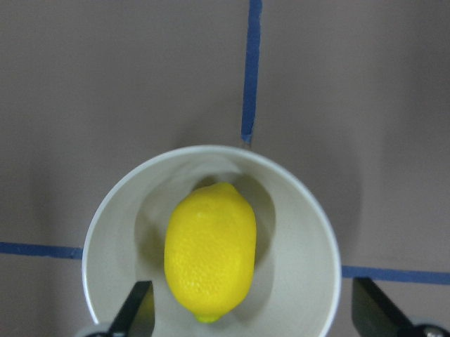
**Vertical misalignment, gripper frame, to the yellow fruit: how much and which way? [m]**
up 0.005

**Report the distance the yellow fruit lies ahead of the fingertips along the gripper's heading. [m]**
0.044

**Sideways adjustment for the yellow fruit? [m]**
left 0.022

